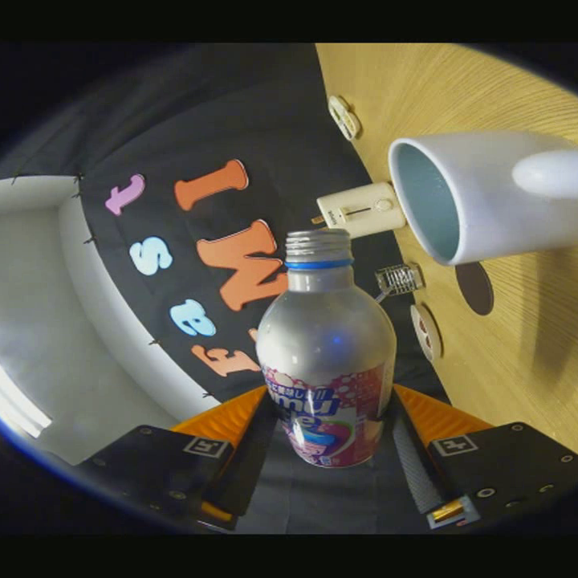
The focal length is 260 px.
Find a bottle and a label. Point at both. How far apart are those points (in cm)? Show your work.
Bottle: at (326, 335), depth: about 10.0 cm
Label: at (329, 422), depth: about 10.8 cm
Difference in the image plane: about 4.9 cm
Depth difference = 10.8 - 10.0 = 0.8 cm
Distance = sqrt(difference in the image plane^2 + depth difference^2) = sqrt(4.9^2 + 0.8^2) = 5.0 cm
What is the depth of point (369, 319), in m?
0.108
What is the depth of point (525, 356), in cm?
22.0
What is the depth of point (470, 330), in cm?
38.2
